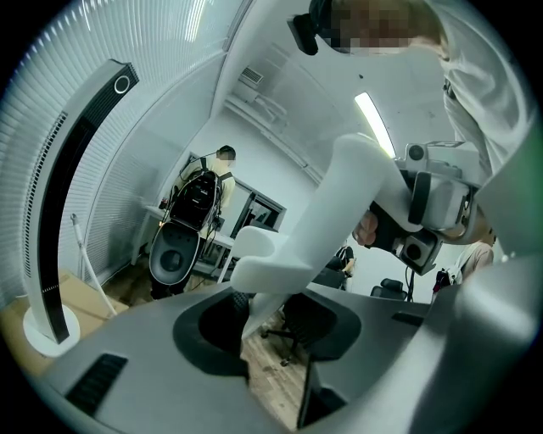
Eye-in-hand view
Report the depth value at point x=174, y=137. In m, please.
around 1.106 m
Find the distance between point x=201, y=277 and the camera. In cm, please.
around 182.6 cm
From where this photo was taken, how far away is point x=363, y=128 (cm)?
around 194.1 cm
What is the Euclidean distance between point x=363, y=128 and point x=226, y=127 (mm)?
around 2770 mm
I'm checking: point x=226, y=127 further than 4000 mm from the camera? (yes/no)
no
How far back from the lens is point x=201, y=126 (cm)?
around 168.9 cm
